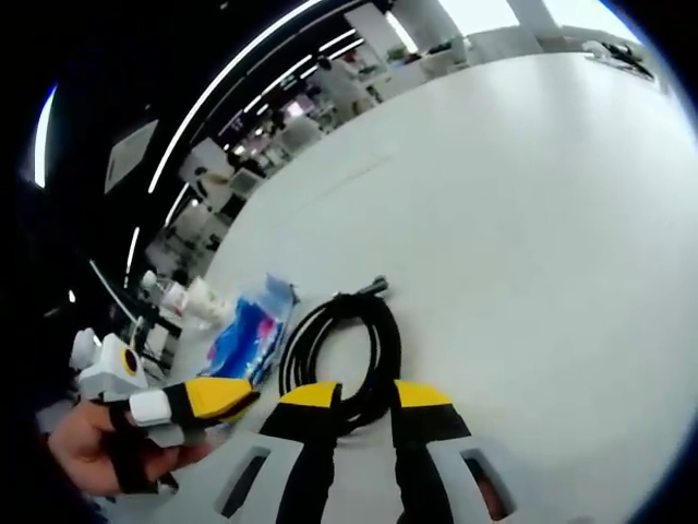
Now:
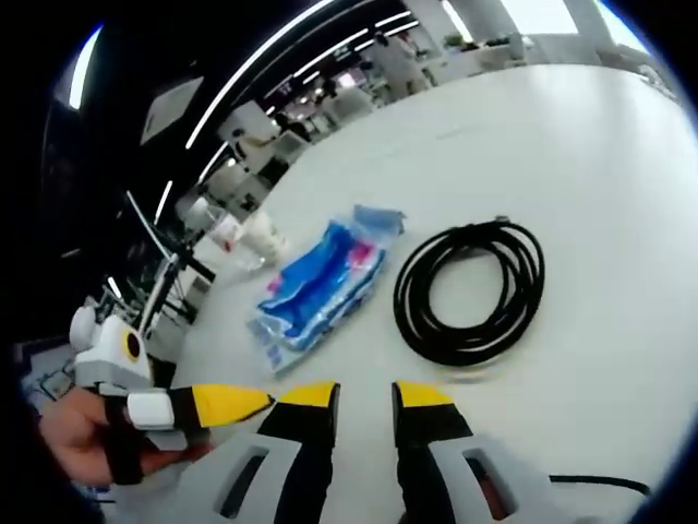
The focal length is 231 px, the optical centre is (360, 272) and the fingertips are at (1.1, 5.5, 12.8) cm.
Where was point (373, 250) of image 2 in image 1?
[274, 323]
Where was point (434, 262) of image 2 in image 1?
[316, 336]
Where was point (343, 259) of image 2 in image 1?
[255, 330]
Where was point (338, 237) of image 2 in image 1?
[246, 312]
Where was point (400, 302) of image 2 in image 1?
[286, 382]
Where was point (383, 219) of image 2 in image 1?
[281, 291]
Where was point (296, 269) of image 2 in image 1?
[224, 339]
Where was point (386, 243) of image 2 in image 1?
[284, 315]
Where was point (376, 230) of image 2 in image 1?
[276, 303]
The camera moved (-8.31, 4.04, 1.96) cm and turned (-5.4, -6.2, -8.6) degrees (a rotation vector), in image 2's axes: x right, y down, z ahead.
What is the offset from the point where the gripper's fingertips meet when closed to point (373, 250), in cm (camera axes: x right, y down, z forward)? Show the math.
Same point in image 1: (274, 323)
Lens distortion: too large to triangulate
Depth ~ 22.1 cm
Right of the camera = (x - centre x) * depth / focal length = (373 - 360) * 22.1 / 231 = 1.2 cm
Down from the camera = (y - centre y) * depth / focal length = (250 - 272) * 22.1 / 231 = -2.1 cm
From the fingertips = (right, down, depth) - fingertips = (1.2, -2.1, 22.1) - (1.1, 5.5, 12.8) = (0.1, -7.6, 9.3) cm
If I closed now, would that point be between the fingertips? no
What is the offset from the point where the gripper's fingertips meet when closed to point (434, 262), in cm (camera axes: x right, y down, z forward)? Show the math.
Same point in image 1: (316, 336)
Lens distortion: small
Without the rotation = (316, 336) rotated by (5.4, 6.2, 8.6) degrees = (335, 307)
Parallax in x = 335 - 434 = -99 px
Pixels from centre = 335 - 360 = -25 px
Depth = (focal length * move right - pixels from centre * move ahead) / parallax = (231 * (-8.31) - (-25) * 1.96) / (-99) = (-1919.61 - (-49)) / (-99) = -1870.61 / (-99) = 18.9 cm
Right of the camera ~ 6.3 cm
Down from the camera ~ -0.9 cm
From the fingertips = (right, down, depth) - fingertips = (6.3, -0.9, 18.9) - (1.1, 5.5, 12.8) = (5.2, -6.4, 6.1) cm
If I closed now, would that point be between the fingertips? no
